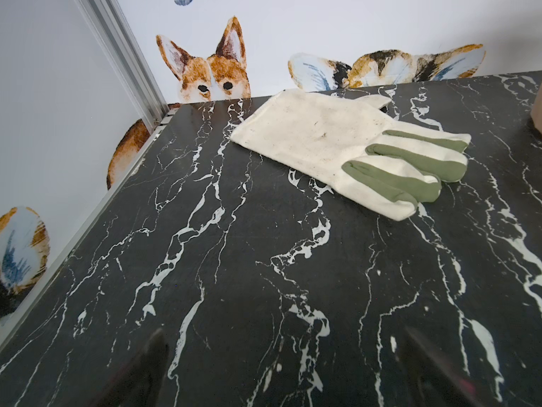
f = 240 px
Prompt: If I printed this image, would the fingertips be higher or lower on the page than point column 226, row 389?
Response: In the image, the fingertips appear higher than point column 226, row 389.

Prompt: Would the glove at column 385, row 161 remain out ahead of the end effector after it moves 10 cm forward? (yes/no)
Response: yes

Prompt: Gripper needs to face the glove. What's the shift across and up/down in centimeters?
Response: Needs 9.9 cm right and 1.8 cm up to point at the glove.

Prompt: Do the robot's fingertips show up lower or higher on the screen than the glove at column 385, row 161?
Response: The robot's fingertips are lower in the camera image.

